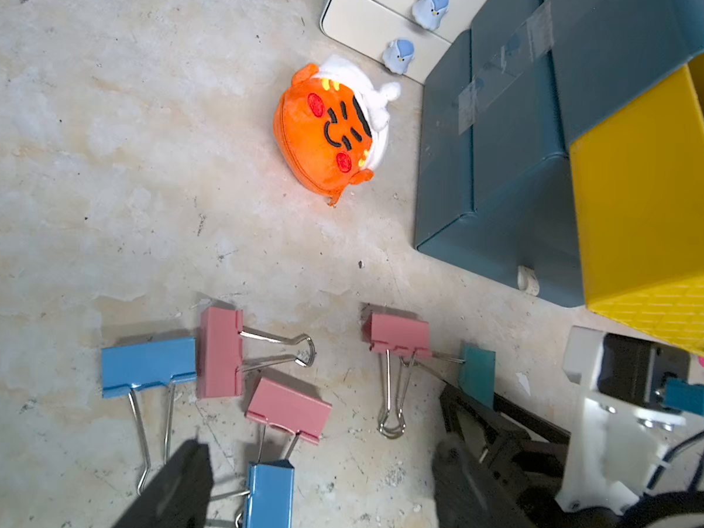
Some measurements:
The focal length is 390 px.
From the viewpoint of this shot, is the spot at (299, 521) under 40 centimetres away? Return JSON. Answer: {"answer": true}
Quick one: depth of the spot at (71, 387) (cm)? Return JSON. Answer: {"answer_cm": 22.0}
Please report the distance between the lens and the spot at (511, 305). [cm] Return JSON. Answer: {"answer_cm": 38.6}
How far back from the lens is the spot at (470, 266) (cm)? Return JSON. Answer: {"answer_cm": 36.4}
Along the viewing direction, how far away is the spot at (309, 96) (cm)? Return JSON. Answer: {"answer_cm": 28.5}
Could you estimate how far the spot at (517, 58) is from the camera (cm)? Return JSON. Answer: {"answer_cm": 28.1}
Depth to the spot at (189, 249), please. [cm] Return JSON. Answer: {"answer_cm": 27.1}
